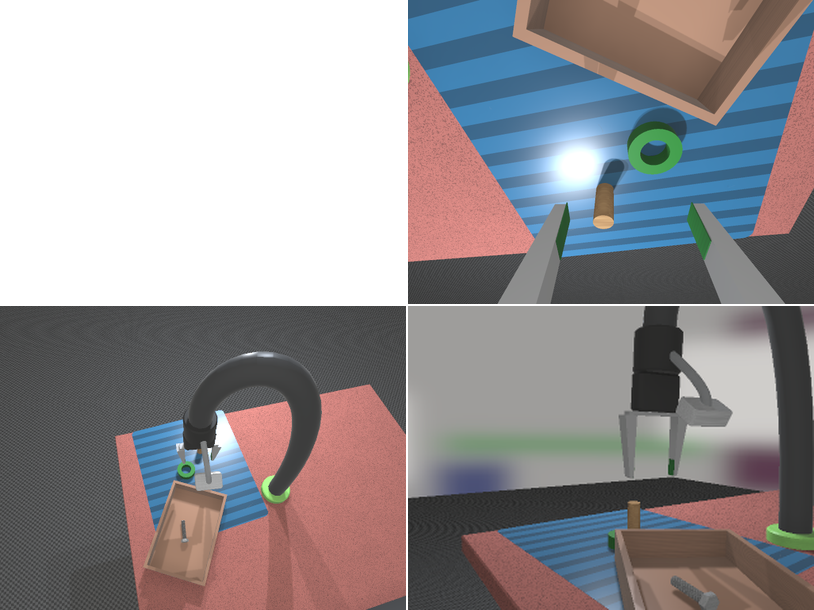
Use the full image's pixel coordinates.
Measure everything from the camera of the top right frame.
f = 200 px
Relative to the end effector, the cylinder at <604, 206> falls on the left.
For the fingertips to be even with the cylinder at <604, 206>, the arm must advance 7.7 centimetres.
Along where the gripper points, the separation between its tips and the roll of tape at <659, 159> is 10.4 centimetres.
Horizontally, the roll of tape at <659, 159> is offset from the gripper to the right.
